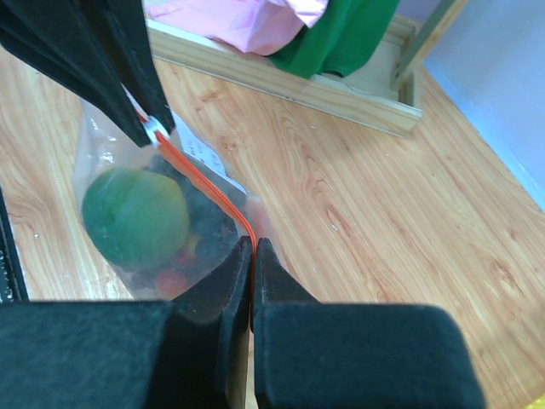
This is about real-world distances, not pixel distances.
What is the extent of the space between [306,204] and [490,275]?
27.7 centimetres

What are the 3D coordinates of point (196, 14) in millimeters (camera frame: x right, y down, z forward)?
(-124, -314, 551)

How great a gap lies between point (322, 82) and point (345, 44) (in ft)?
0.309

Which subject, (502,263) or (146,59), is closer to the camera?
(146,59)

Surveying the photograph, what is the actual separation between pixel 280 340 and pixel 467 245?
52.5 cm

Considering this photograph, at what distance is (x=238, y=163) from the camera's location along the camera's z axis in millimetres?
454

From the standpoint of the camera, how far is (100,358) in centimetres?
3.0

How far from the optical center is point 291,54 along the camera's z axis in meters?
0.440

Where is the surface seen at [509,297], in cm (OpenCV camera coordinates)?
(32.8, 13.0, 44.8)

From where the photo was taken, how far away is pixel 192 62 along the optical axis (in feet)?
1.632

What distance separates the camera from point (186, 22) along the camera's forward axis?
0.537 meters

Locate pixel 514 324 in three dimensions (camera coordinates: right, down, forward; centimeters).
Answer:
(32.3, 16.1, 43.2)

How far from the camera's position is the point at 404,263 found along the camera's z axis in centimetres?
43.8

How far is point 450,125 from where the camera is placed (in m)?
0.571

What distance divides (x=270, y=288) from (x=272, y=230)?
0.327 m

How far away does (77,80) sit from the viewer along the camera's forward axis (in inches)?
6.05

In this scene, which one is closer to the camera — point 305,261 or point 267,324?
point 267,324

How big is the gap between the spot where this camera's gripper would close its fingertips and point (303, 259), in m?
0.273

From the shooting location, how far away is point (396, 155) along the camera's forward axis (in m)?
0.517

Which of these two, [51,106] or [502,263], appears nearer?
[51,106]

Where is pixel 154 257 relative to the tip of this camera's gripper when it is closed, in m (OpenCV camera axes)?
(-0.073, 0.019, 0.078)

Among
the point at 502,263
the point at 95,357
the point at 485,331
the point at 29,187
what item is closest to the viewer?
the point at 95,357

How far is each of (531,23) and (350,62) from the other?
0.853ft

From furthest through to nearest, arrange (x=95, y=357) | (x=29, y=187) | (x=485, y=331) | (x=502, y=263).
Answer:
(x=502, y=263), (x=485, y=331), (x=29, y=187), (x=95, y=357)

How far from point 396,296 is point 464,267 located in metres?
0.120

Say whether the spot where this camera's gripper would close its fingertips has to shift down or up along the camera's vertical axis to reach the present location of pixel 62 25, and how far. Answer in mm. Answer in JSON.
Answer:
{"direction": "up", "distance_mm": 80}

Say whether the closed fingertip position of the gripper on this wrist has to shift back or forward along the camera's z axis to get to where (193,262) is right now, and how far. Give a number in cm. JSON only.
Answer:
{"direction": "forward", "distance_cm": 7.5}
